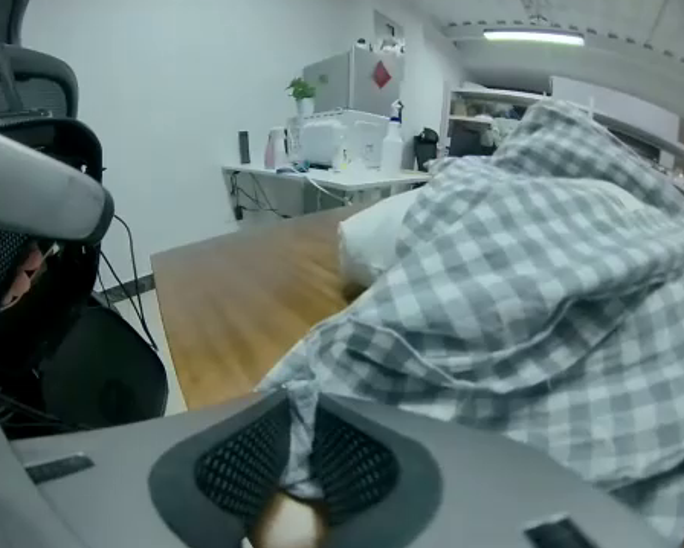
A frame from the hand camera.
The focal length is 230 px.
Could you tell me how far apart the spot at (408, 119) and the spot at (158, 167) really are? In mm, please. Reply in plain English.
Between the spot at (408, 119) and the spot at (158, 167), the distance is 2375mm.
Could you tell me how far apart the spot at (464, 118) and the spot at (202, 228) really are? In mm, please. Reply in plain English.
Between the spot at (464, 118) and the spot at (202, 228), the distance is 3657mm.
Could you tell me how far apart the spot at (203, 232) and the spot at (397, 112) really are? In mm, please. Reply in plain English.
Between the spot at (203, 232) and the spot at (397, 112), the distance is 1392mm.
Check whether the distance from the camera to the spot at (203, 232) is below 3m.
yes
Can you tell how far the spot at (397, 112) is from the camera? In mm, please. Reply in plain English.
The estimated depth of the spot at (397, 112) from the camera is 772mm.
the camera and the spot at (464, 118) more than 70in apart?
yes
